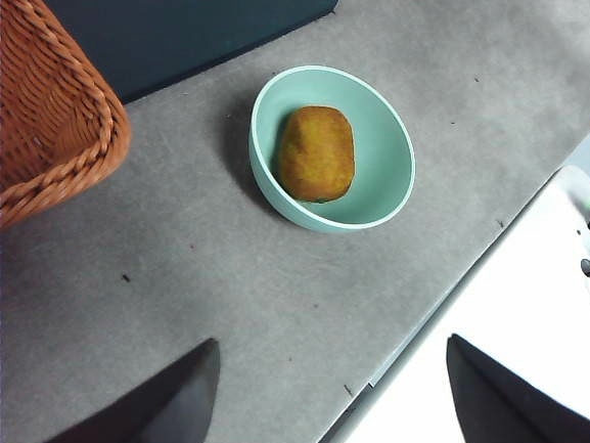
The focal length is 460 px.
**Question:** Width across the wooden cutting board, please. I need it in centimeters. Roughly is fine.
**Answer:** I'd need a view that shows the wooden cutting board, and this one doesn't.

